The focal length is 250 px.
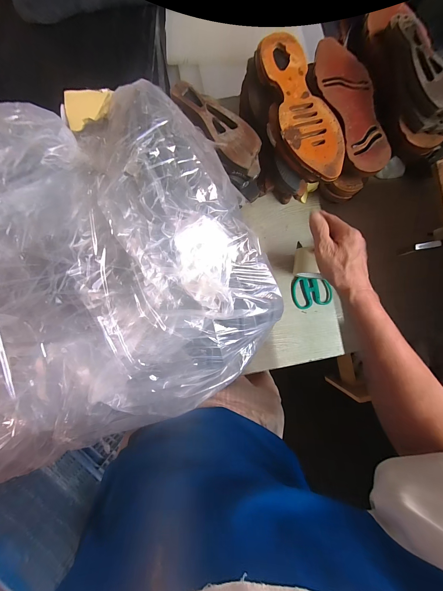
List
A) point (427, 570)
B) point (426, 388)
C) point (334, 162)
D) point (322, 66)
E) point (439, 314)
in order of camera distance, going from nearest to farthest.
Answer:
point (427, 570), point (426, 388), point (334, 162), point (322, 66), point (439, 314)

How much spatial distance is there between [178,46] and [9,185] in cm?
109.1

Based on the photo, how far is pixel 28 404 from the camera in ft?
0.78

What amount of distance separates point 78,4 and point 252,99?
33.52 inches

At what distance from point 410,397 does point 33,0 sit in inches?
57.12

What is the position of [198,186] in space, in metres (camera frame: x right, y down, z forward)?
(-0.024, -0.110, 0.256)

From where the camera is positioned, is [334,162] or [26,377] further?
[334,162]

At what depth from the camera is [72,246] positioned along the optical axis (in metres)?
0.23

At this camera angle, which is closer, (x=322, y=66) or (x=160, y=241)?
(x=160, y=241)

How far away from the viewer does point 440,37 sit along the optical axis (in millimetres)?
1488

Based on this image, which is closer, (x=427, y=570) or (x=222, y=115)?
(x=427, y=570)

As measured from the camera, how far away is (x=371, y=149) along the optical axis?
47.8 cm

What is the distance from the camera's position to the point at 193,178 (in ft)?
0.84

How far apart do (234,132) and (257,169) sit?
0.248 ft

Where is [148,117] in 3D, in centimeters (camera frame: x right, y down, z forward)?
(-7.4, -17.9, 25.4)

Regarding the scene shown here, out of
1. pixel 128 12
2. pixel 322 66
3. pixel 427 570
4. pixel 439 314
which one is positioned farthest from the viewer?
pixel 128 12

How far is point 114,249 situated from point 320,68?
56.5cm

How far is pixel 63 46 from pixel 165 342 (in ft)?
3.51

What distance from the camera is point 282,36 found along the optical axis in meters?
0.47

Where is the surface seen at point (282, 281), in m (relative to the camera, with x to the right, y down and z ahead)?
(0.145, -0.033, 0.600)

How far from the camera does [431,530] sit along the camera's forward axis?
19.7 centimetres

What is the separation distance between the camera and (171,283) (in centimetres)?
25.3

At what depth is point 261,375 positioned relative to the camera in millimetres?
595
